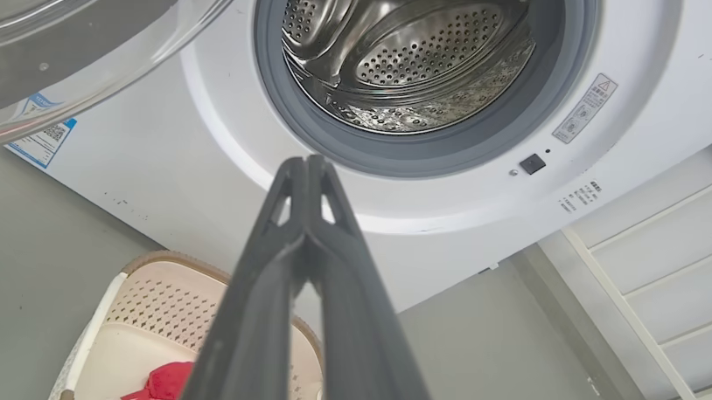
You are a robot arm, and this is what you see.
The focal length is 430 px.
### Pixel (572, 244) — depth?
Approximately 1.90 m.

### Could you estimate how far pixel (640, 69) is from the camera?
Approximately 0.45 m.

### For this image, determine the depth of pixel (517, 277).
Approximately 1.72 m.

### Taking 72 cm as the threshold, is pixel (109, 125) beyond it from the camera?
No.

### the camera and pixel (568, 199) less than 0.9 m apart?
Yes.

